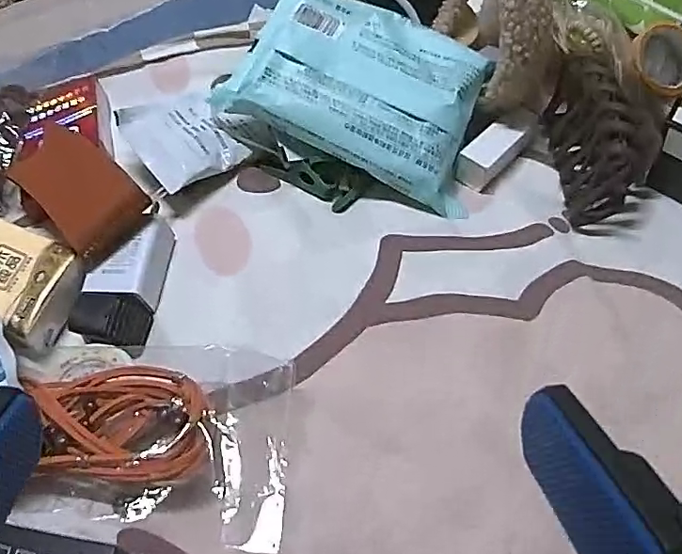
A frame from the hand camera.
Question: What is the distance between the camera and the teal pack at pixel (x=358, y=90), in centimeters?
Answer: 30.0 cm

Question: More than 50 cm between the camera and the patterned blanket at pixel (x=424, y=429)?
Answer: nope

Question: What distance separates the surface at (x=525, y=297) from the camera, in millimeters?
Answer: 269 mm

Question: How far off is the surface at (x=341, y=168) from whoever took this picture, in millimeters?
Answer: 314 mm

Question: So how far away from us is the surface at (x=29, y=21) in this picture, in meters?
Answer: 0.497 m

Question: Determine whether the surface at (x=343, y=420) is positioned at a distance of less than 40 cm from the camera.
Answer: yep

